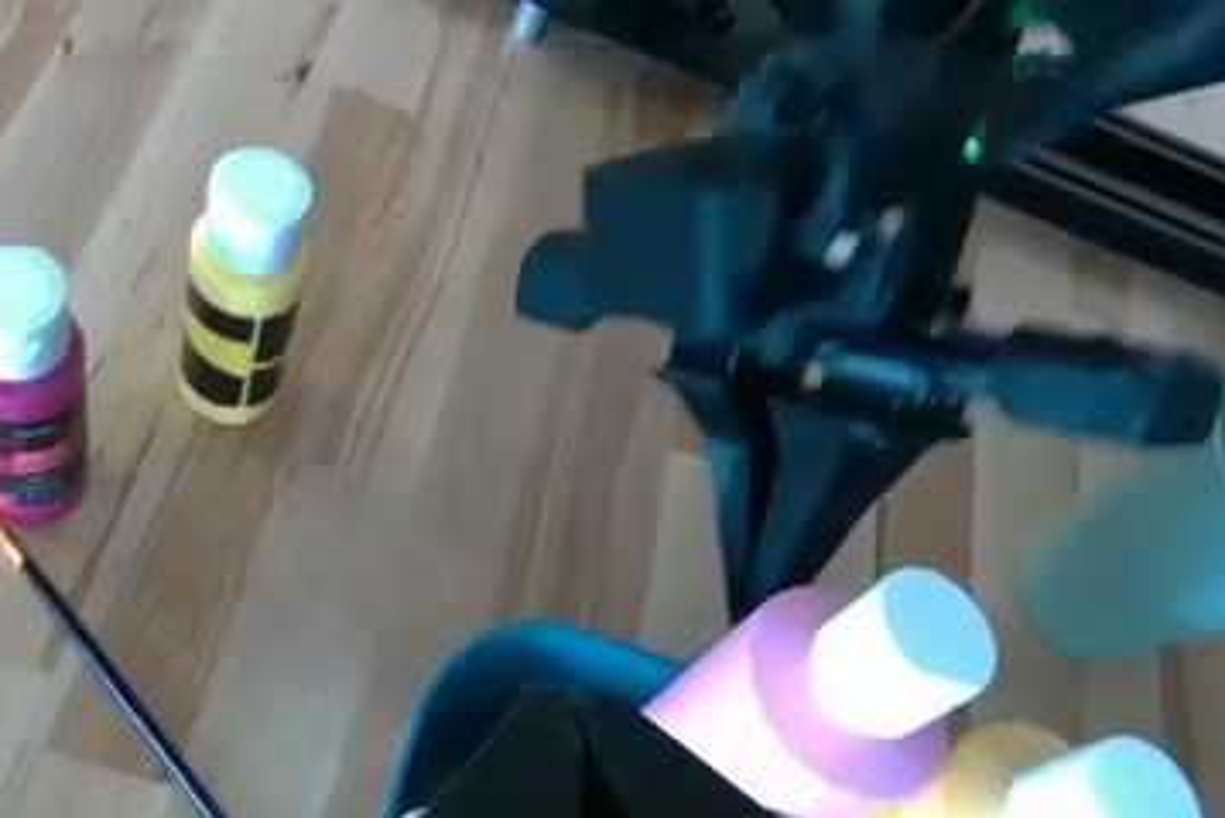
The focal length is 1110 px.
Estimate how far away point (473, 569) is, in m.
0.377
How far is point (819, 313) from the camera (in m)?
0.274
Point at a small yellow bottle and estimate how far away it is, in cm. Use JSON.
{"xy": [248, 234], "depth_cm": 29.2}
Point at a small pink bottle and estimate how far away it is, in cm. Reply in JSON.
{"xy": [11, 326], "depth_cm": 25.9}
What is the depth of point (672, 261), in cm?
24.8
